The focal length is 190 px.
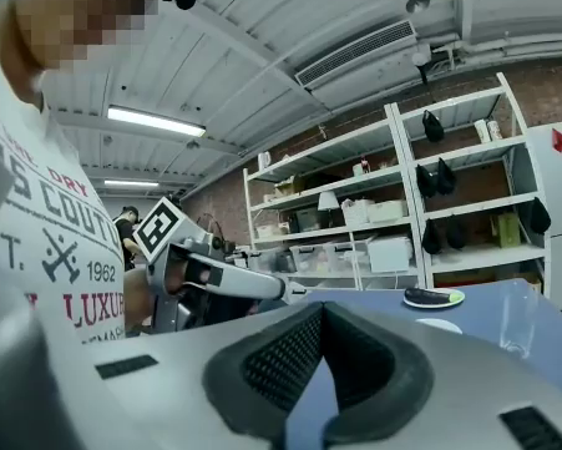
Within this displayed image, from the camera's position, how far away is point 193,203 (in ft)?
17.100

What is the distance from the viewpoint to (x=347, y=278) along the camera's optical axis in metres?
1.685

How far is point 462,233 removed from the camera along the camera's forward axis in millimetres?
912

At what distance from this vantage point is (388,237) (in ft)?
4.706

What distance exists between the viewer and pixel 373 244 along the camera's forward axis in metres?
1.351

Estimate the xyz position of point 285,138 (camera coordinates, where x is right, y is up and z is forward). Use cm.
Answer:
(3.9, 133.7, 278.5)

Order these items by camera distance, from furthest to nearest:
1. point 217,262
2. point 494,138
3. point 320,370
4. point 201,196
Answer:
point 201,196 → point 494,138 → point 320,370 → point 217,262

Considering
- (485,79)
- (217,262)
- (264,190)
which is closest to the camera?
(217,262)

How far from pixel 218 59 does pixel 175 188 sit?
4.541 metres

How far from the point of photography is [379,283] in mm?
1440

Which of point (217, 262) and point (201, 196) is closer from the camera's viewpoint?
point (217, 262)

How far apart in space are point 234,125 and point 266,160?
1.082 meters

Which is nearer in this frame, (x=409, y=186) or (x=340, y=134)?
(x=409, y=186)

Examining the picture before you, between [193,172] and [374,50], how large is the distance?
15.305ft

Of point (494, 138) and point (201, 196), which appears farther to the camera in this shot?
point (201, 196)

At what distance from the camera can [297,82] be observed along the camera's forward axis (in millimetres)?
1783

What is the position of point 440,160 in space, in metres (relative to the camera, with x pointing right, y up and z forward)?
(1.110, 0.453, 0.973)

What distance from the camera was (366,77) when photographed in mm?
1476

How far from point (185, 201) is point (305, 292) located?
514.6 centimetres

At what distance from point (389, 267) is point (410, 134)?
4.324 ft

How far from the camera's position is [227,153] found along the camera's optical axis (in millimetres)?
3418

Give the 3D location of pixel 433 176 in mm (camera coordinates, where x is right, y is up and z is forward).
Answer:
(1058, 335, 1018)

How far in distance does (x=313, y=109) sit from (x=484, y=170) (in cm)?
237.1
